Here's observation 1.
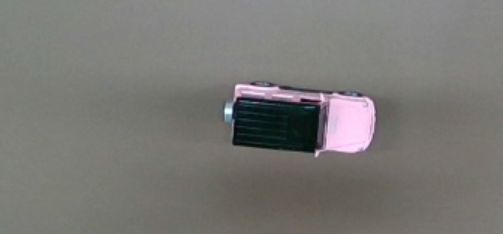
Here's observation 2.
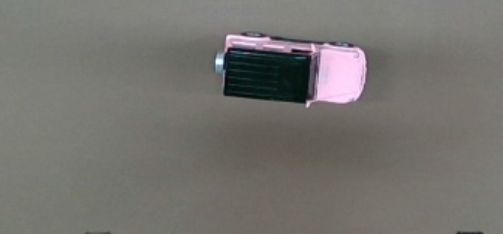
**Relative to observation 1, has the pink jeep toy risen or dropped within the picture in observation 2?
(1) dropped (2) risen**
(2)

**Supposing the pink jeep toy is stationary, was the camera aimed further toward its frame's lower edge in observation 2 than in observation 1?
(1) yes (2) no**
(1)

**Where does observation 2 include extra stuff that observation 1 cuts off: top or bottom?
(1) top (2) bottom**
(2)

